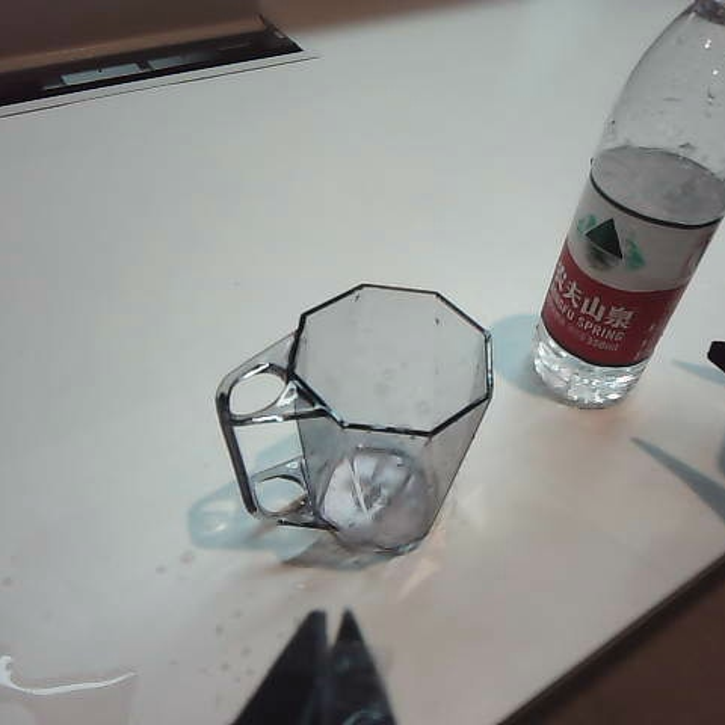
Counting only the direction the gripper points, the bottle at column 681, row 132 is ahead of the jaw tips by 9.1 inches.
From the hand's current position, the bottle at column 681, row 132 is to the right.
